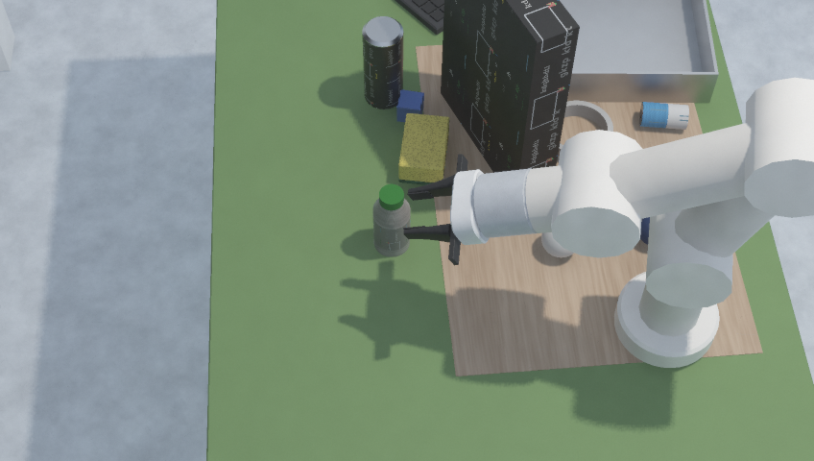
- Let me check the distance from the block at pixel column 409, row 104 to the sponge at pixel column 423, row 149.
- Approximately 0.08m.
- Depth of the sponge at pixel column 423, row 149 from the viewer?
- It's 1.65m away.
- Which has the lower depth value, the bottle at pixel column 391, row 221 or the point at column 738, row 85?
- Closer: the bottle at pixel column 391, row 221
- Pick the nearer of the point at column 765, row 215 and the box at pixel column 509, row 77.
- That would be the point at column 765, row 215.
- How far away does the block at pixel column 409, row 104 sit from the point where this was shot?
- 1.70m or so.
